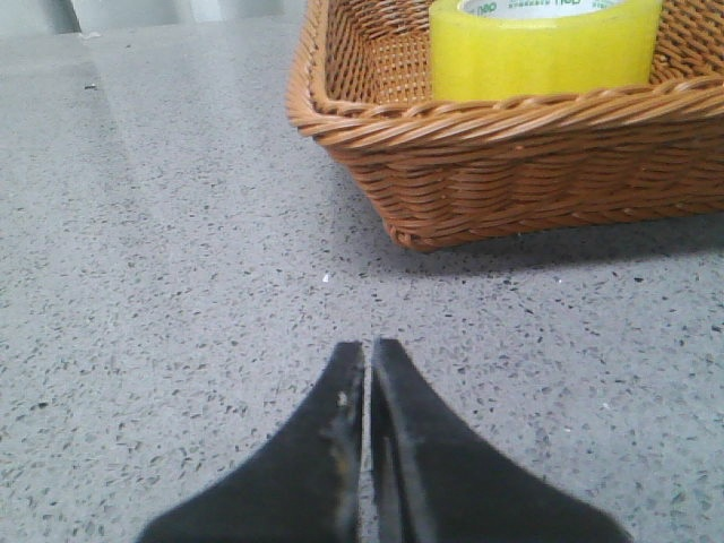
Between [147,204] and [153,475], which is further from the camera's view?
[147,204]

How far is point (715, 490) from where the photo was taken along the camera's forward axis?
133 millimetres

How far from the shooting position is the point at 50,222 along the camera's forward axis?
0.275 meters

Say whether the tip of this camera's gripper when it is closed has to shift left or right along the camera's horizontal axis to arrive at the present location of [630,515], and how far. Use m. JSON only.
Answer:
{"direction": "right", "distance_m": 0.063}

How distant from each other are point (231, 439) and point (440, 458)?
10.5 cm

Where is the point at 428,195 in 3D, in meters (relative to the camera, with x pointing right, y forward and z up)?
(0.023, 0.197, 0.019)

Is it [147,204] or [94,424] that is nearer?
[94,424]

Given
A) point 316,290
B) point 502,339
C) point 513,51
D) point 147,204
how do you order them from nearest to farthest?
point 502,339
point 316,290
point 513,51
point 147,204

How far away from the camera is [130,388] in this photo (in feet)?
0.586

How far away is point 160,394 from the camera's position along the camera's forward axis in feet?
0.577

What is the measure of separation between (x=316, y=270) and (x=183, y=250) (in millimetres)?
63

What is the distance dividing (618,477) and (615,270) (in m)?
0.085

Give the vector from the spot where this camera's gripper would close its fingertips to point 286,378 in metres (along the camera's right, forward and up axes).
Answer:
(-0.023, 0.059, -0.008)

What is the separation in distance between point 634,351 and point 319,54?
161mm

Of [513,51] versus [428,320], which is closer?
[428,320]

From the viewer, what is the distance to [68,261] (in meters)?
0.243

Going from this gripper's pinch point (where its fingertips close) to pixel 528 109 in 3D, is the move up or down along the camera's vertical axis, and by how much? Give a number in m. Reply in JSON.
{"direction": "up", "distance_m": 0.074}

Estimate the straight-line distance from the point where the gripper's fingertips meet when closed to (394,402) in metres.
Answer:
0.032

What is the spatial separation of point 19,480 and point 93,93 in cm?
36.0

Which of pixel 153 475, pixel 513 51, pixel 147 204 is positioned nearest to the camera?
pixel 153 475

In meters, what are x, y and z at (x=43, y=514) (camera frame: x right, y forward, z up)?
(-0.083, 0.146, -0.069)

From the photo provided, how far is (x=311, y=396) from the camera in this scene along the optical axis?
8.8cm

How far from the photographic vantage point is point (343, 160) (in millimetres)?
182

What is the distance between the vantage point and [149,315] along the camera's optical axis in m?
0.208

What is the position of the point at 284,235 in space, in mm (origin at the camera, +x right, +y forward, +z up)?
(-34, 243, 6)

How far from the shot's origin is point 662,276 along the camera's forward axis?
198mm

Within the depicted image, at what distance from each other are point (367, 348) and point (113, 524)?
0.084m
